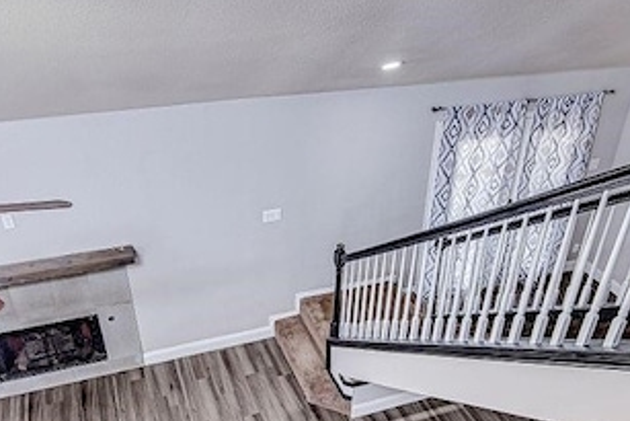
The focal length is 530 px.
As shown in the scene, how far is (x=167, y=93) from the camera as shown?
3857mm

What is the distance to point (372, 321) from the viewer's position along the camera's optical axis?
3.75 m

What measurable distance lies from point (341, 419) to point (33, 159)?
10.3ft

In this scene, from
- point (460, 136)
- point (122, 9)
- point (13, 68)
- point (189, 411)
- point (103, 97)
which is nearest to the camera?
point (122, 9)

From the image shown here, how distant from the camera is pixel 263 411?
4369 millimetres

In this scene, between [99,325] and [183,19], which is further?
[99,325]

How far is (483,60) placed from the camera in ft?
14.1

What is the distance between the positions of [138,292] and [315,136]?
210 cm

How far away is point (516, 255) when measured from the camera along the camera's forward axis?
222 centimetres

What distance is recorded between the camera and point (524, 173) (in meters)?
5.67

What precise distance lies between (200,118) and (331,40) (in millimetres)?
1561

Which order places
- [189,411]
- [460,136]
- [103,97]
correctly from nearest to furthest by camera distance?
[103,97], [189,411], [460,136]

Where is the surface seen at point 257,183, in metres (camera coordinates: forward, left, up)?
(4.75, 0.50, 0.19)

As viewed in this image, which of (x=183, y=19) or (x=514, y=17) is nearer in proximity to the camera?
(x=183, y=19)

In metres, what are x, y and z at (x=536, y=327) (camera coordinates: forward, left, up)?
(2.12, -0.94, -0.50)

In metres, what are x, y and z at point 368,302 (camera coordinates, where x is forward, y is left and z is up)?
(3.77, -0.40, -0.70)

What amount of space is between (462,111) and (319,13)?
273 cm

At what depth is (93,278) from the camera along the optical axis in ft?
14.8

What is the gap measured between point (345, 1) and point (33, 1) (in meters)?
1.31

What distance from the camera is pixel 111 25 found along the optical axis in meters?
2.54

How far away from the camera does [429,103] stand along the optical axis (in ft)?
16.6

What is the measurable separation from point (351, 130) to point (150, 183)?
1797 millimetres

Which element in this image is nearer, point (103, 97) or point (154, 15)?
point (154, 15)
